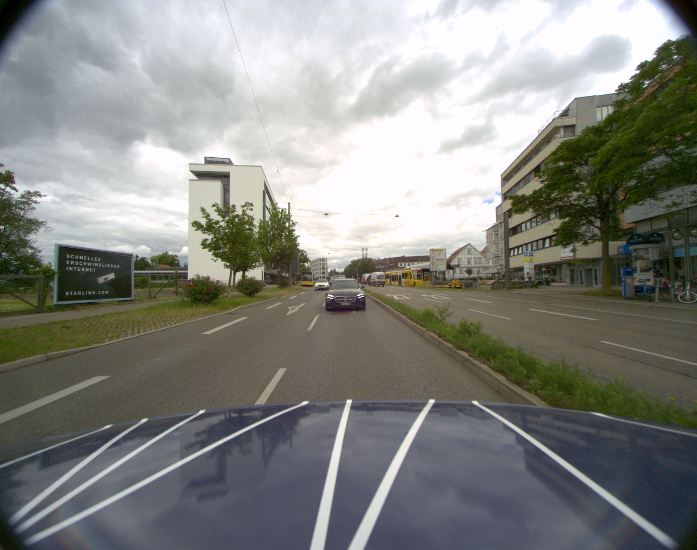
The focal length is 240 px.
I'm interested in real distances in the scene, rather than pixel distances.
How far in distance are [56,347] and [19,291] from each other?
34837 millimetres

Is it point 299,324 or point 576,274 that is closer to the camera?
point 299,324

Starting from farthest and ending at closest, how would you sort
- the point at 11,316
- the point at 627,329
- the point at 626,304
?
1. the point at 626,304
2. the point at 11,316
3. the point at 627,329

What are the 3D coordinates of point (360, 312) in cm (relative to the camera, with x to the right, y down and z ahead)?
(49, 159, 1127)

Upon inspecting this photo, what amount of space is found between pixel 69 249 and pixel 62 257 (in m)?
0.51

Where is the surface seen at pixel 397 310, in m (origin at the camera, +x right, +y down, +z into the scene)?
(1.92, 1.32, 9.91)

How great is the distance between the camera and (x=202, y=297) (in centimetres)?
1279

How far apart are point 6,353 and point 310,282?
44044 millimetres

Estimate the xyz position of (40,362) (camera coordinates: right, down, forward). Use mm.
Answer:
(-6287, 1716, 4967)

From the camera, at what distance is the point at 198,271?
46880 millimetres

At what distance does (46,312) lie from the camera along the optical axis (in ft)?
35.8

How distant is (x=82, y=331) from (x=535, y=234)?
4962 cm

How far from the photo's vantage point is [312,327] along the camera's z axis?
8357 millimetres

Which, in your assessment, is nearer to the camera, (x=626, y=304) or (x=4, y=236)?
(x=626, y=304)

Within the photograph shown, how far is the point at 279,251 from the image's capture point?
25.1 meters

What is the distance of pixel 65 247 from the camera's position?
11.7 m

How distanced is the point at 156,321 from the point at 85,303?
20.5ft

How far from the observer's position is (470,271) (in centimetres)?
6459

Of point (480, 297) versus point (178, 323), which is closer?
point (178, 323)

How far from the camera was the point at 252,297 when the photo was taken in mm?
18628

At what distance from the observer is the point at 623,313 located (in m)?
11.2

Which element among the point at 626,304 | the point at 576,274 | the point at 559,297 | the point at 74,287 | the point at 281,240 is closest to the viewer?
the point at 74,287

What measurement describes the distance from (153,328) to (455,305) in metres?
14.0
